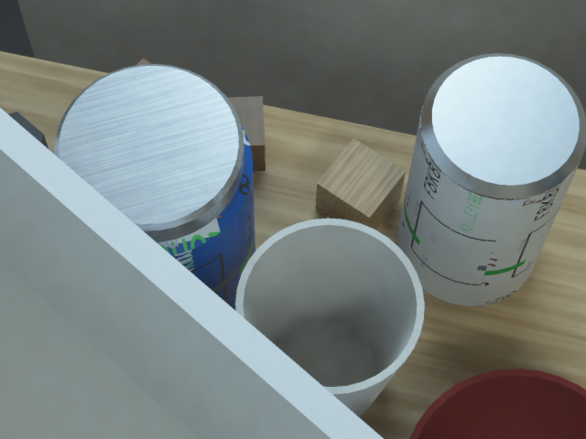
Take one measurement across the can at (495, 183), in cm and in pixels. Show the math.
Actual span ≈ 6.4 cm
Edges: (414, 148), (557, 211)
Span in the image = √((557 - 414)² + (211 - 148)²) = 156 px
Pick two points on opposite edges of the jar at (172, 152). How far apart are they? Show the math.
Actual span ≈ 9.0 cm
Edges: (92, 83), (253, 223)
Span in the image = √((253 - 92)² + (223 - 83)²) = 213 px
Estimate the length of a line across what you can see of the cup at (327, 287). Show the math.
Actual span ≈ 7.4 cm
Edges: (269, 237), (406, 356)
Span in the image = √((406 - 269)² + (356 - 237)²) = 181 px
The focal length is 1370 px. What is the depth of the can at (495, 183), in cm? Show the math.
Depth = focal length × actual span / span in the image = 1370 × 6.4 / 156 = 56.2 cm
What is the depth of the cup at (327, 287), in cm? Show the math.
Depth = focal length × actual span / span in the image = 1370 × 7.4 / 181 = 56.0 cm
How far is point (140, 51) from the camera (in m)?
1.30
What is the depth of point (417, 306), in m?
0.54
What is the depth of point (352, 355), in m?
0.62
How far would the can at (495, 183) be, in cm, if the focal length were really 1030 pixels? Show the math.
Depth = focal length × actual span / span in the image = 1030 × 6.4 / 156 = 42.3 cm
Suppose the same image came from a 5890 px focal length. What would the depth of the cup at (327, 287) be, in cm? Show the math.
Depth = focal length × actual span / span in the image = 5890 × 7.4 / 181 = 240.8 cm
